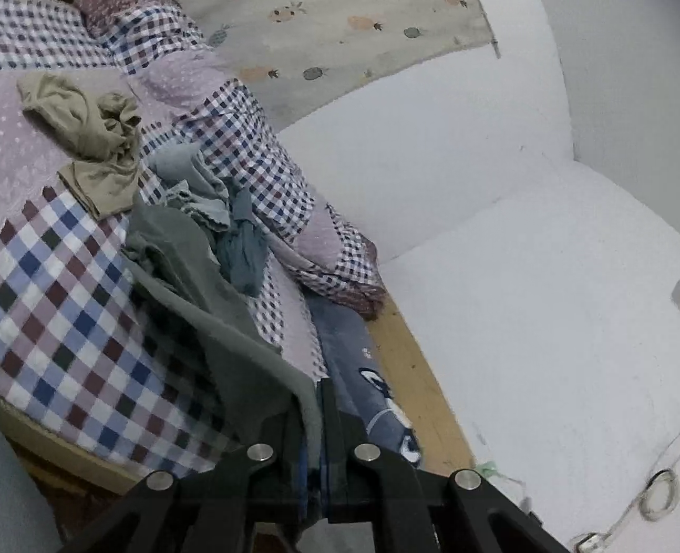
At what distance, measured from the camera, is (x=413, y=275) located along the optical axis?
1.94 metres

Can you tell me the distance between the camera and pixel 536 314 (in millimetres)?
1423

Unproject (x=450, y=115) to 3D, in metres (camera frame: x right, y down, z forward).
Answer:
(0.652, -0.933, 1.633)

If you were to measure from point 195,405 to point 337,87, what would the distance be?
152.3 centimetres

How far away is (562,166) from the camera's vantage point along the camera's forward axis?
204.2 cm

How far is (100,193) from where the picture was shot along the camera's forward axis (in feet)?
1.19

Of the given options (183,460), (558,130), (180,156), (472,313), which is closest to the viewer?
(183,460)

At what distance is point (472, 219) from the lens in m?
2.06

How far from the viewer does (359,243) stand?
5.388 ft

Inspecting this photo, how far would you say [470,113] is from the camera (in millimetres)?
1645

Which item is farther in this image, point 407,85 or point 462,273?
point 462,273

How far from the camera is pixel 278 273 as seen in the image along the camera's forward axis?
124.5 cm

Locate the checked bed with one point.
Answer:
(27,307)

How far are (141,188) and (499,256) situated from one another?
1823 mm

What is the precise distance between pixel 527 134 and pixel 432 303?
4.573 ft

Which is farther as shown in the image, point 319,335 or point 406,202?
point 406,202

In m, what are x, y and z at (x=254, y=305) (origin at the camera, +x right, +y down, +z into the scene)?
(-0.229, 0.076, 0.845)

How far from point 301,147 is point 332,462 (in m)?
1.64
